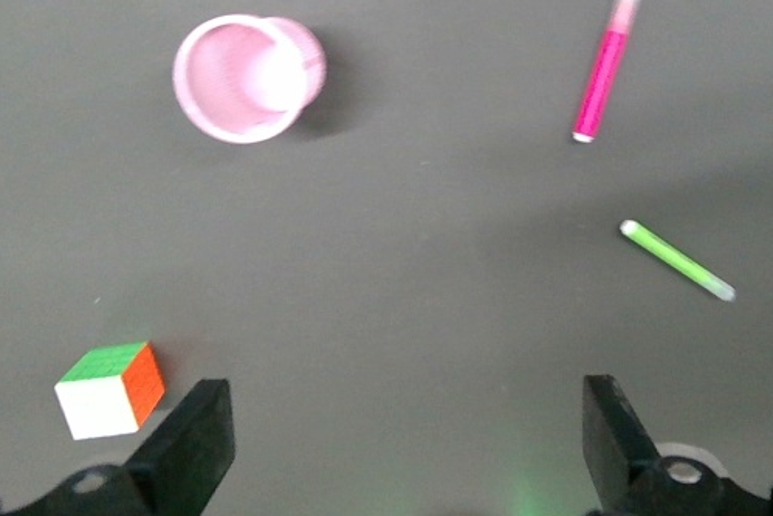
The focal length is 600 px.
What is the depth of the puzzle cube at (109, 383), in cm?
58.7
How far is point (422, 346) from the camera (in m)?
0.60
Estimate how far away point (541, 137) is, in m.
0.54
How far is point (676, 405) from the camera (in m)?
0.62
